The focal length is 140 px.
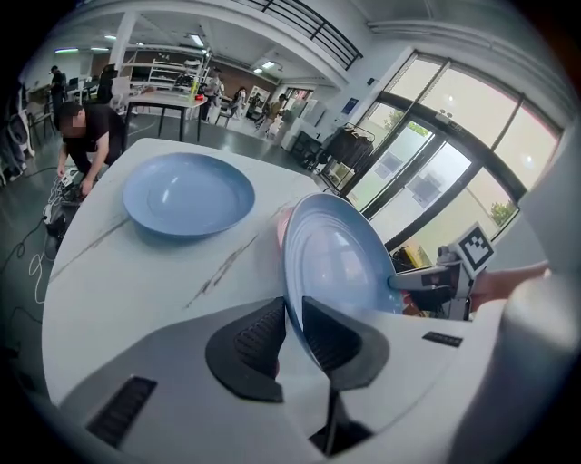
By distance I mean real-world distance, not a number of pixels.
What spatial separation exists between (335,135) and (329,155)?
1.523 ft

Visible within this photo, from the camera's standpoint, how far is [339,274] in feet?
0.561

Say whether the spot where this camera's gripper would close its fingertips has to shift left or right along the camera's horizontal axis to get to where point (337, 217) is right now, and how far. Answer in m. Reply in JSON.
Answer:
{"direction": "right", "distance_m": 0.061}

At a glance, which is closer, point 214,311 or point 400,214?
point 214,311

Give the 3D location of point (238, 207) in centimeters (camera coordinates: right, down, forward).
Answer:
(-11.2, -4.8, 27.2)

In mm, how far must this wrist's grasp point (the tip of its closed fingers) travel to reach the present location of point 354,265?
117

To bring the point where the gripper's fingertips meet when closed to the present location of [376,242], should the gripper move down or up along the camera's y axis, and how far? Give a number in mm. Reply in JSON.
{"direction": "up", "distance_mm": 34}

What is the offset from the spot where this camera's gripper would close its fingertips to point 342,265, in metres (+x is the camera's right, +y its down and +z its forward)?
(0.062, -0.005, 0.071)

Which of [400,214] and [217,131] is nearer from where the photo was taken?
[400,214]

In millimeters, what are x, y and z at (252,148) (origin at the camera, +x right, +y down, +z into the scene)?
(-870, -1832, 2700)

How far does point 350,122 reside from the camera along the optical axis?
2584mm

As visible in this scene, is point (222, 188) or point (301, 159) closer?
point (222, 188)

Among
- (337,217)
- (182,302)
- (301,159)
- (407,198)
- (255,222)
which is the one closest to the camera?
(182,302)

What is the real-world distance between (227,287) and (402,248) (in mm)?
2465

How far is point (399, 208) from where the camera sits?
2.124m

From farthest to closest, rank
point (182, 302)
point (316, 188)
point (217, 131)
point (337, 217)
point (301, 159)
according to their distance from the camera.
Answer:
point (301, 159) > point (217, 131) > point (316, 188) > point (337, 217) > point (182, 302)

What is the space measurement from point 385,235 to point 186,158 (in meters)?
2.929

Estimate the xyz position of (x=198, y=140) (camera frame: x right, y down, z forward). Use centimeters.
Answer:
(-156.5, -150.7, 178.2)

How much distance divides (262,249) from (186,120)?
3.998 metres

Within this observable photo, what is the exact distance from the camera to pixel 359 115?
8.120ft

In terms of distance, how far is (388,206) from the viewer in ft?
7.509

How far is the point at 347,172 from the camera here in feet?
10.144

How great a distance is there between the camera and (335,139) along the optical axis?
2594 mm

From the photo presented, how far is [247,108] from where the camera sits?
458.3 centimetres

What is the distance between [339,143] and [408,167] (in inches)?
57.65

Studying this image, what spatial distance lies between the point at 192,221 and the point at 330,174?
3.921 metres

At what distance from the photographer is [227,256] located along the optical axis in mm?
205
